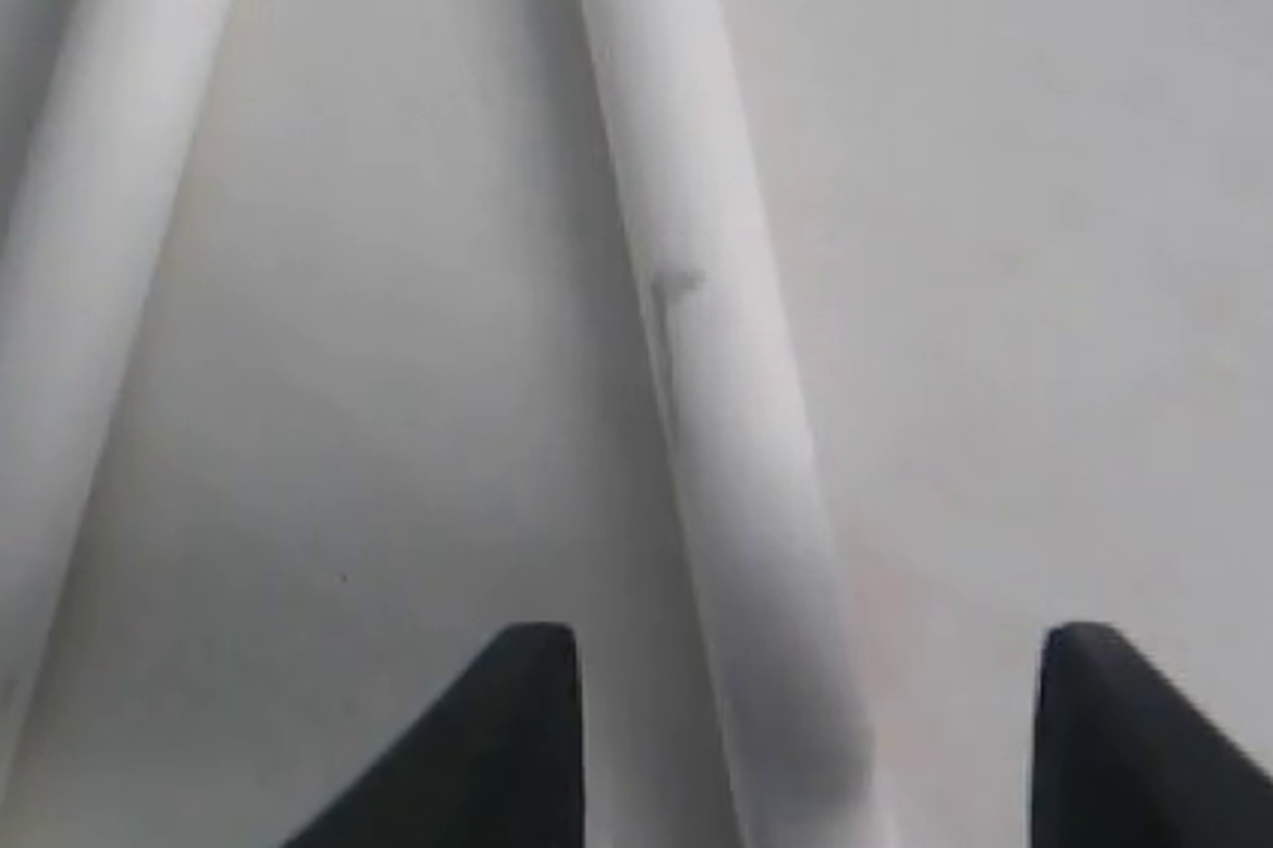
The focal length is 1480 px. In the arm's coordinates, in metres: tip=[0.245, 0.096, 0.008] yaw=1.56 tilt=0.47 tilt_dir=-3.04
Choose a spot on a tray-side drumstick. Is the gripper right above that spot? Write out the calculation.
Tray-side drumstick: pixel (719, 411)
Going straight down, the gripper lands at: (826, 695)
Offset right in the image: about -0.011 m
Offset up in the image: about 0.027 m
Image right, in the arm's axes = (cos(yaw), sin(yaw)) = (cos(1.56), sin(1.56)) = (0.011, 1.000)
Image up, in the arm's axes = (-sin(yaw), cos(yaw)) = (-1.000, 0.011)
Move = offset right * image right + offset up * image up = -0.011 * (0.011, 1.000) + 0.027 * (-1.000, 0.011) = (-0.027, -0.011) m
New position = tip + move = (0.245, 0.096) + (-0.027, -0.011) = (0.218, 0.085) m
Distance to move = sqrt((-0.027)^2 + (-0.011)^2) = 0.029 m
Lined up (within 0.02 m)? 0.029 >= 0.02, so no
